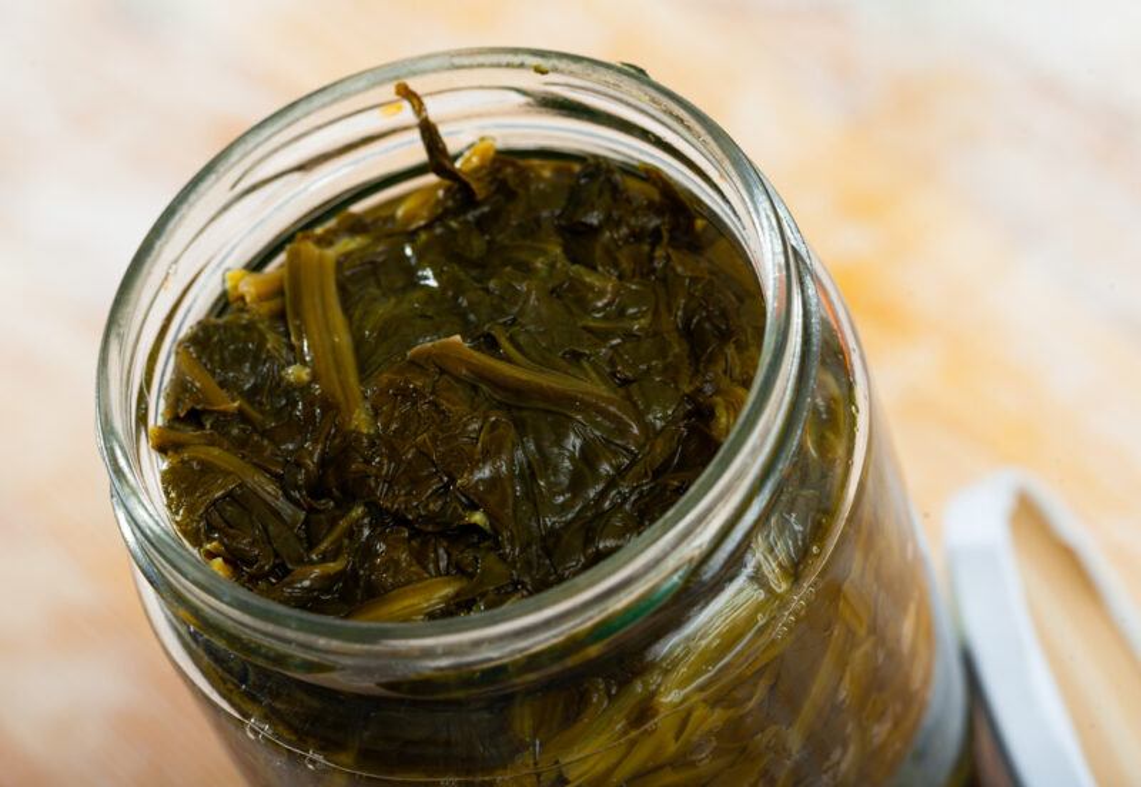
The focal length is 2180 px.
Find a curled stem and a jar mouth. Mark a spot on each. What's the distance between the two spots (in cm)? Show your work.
Curled stem: pixel (323, 330), depth ≈ 23.7 cm
Jar mouth: pixel (546, 608), depth ≈ 19.9 cm
Offset in the image plane ≈ 3.6 cm
Depth offset = 23.7 − 19.9 = 3.8 cm
Straight-line distance = √(offset in the image plane² + depth offset²) = √(3.6² + 3.8²) = 5.2 cm
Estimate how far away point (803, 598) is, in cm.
22.1
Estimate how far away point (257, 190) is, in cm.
25.0
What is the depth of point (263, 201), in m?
0.25
